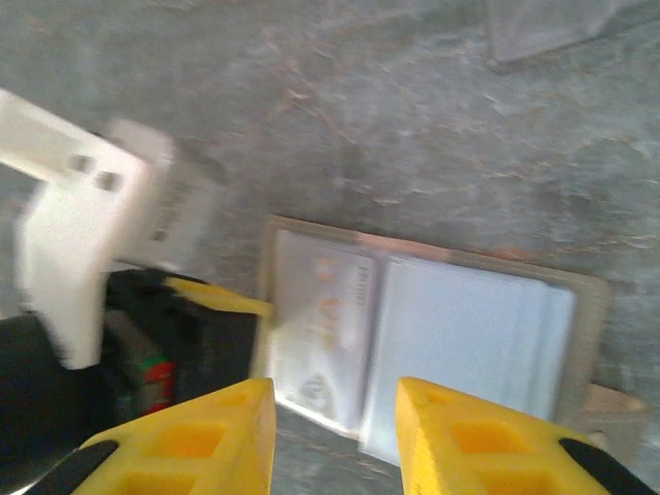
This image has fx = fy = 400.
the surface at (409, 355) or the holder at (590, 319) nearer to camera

the holder at (590, 319)

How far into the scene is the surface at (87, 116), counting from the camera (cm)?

29.9 cm

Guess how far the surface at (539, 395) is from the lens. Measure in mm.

151 mm

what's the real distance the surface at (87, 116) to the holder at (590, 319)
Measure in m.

0.341 m

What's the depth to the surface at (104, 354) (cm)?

13.2 cm

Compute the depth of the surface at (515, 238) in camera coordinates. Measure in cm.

16.0 cm

